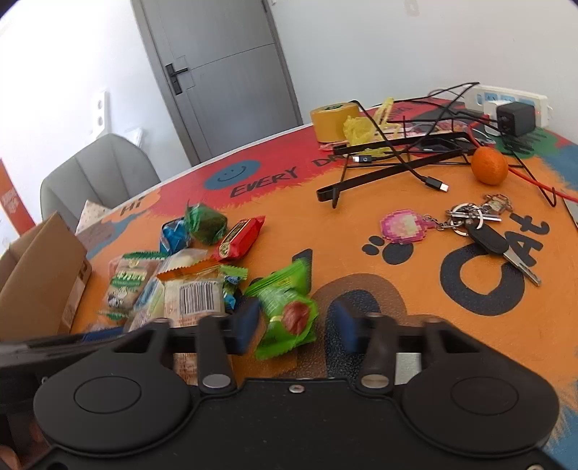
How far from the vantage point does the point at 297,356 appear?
0.150 m

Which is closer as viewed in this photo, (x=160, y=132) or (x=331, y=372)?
(x=331, y=372)

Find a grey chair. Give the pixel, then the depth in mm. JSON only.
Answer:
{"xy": [97, 170], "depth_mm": 764}

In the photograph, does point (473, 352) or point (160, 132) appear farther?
point (160, 132)

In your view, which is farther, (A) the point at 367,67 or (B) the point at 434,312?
(A) the point at 367,67

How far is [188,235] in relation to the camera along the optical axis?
0.831 feet

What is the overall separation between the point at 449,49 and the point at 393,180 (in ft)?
1.691

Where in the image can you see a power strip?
(521, 96)

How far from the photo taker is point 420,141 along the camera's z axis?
30.6 cm

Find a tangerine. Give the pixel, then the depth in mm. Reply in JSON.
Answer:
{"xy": [489, 165], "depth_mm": 209}

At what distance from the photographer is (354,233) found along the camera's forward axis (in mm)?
224

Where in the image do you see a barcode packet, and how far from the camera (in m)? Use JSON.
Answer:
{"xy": [196, 297], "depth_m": 0.142}

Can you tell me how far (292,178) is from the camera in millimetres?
333

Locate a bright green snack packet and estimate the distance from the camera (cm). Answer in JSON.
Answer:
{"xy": [285, 307], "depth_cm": 13.0}

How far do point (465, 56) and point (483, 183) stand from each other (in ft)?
1.505

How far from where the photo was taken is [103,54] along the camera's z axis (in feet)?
3.664

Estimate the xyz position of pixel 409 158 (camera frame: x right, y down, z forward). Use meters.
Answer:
(0.135, -0.095, 0.293)

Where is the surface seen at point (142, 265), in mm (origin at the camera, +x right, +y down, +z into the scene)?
(-147, 26, 228)

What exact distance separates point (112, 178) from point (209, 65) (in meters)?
1.143

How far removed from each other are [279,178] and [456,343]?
30.2 centimetres

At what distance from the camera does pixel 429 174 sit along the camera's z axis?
266 millimetres

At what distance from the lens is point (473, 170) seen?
23.2cm
